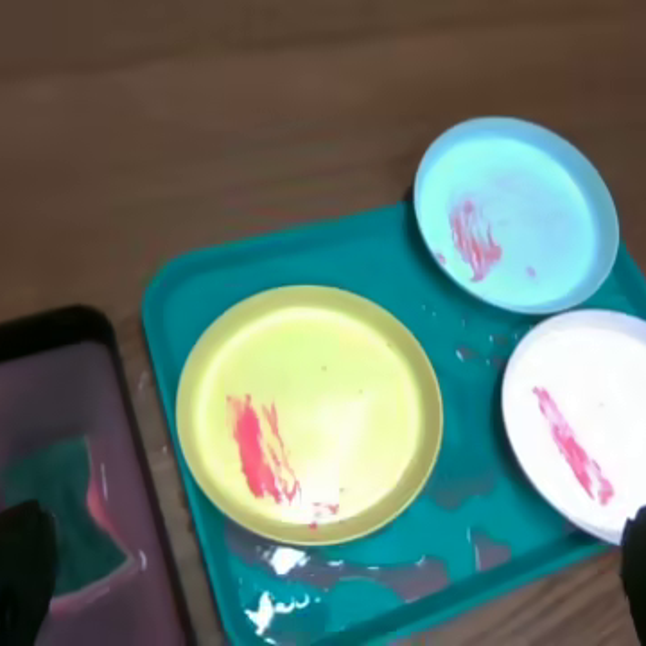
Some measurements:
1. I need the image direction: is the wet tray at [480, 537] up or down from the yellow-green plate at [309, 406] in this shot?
down
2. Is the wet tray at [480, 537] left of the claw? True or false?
false
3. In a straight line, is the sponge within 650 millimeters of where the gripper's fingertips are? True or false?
true
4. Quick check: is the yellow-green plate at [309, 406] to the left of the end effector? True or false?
true
